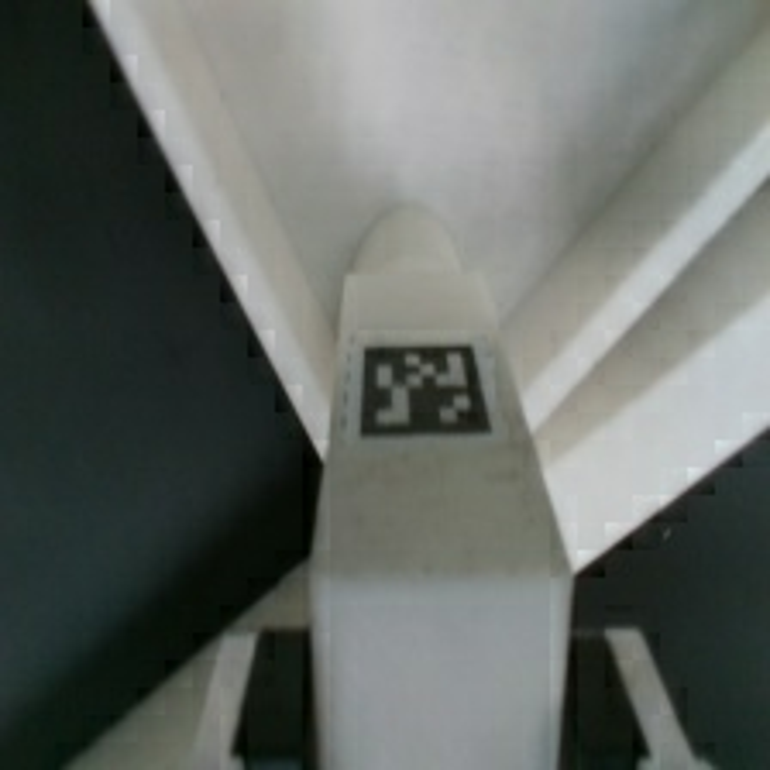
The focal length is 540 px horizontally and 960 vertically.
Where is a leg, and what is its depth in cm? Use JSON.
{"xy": [427, 517], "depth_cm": 6.5}
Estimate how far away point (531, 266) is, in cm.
14.9
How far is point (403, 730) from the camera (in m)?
0.063
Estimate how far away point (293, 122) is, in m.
0.137
